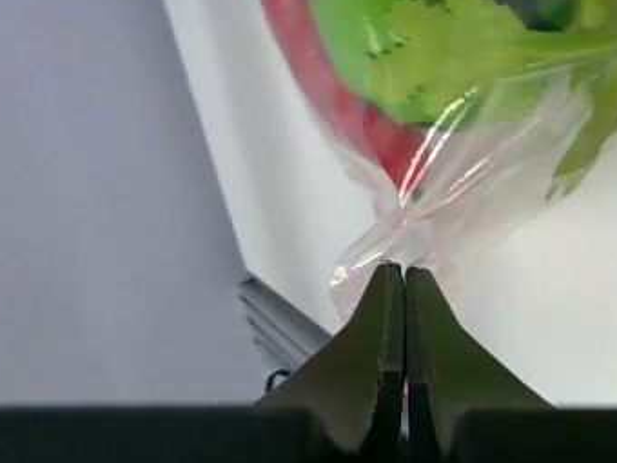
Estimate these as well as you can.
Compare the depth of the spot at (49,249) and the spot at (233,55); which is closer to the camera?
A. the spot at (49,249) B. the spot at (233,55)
B

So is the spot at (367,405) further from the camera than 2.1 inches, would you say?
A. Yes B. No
A

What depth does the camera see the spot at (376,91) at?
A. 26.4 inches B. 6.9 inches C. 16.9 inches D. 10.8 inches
B

